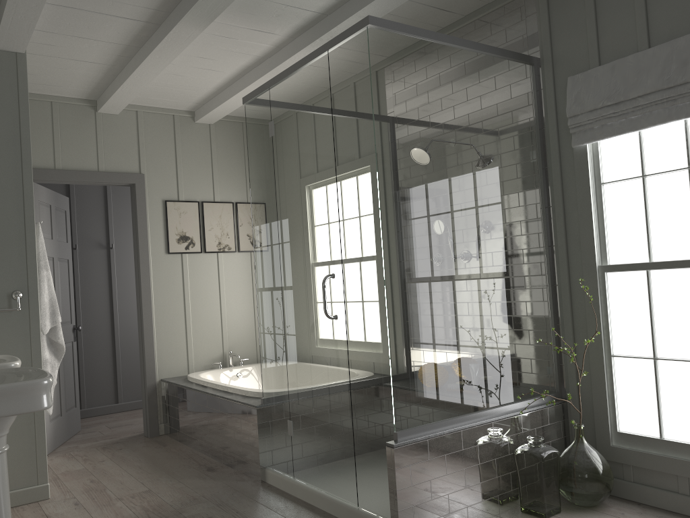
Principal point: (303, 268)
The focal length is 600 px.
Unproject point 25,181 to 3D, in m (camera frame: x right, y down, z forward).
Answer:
(-1.67, -0.52, 3.58)

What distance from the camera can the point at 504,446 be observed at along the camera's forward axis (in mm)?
2948

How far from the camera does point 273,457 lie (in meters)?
3.56

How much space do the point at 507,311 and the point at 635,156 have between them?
0.98 m

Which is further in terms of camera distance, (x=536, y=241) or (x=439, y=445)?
(x=536, y=241)

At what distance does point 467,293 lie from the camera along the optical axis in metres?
2.93

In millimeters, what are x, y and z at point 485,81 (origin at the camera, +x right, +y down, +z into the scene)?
(951, -974, 3104)

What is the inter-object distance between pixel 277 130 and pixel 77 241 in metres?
3.37

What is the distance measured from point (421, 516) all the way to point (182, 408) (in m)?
2.46

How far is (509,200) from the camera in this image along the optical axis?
3152 millimetres

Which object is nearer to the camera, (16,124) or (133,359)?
(16,124)

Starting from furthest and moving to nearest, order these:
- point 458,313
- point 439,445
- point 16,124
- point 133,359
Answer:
point 133,359
point 16,124
point 458,313
point 439,445

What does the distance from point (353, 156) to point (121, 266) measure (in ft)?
13.2

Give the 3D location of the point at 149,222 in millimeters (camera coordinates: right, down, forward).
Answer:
(-1303, -384, 5039)

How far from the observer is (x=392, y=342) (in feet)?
8.70

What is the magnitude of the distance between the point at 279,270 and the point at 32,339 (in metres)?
1.54

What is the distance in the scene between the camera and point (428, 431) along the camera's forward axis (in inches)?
107

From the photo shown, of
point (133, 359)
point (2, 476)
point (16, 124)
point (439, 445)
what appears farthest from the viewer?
point (133, 359)

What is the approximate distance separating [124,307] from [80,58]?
2869 mm

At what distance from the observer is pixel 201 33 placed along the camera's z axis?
12.2ft

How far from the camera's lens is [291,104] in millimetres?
3243

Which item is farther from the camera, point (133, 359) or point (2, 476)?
point (133, 359)

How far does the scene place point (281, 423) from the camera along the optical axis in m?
3.46
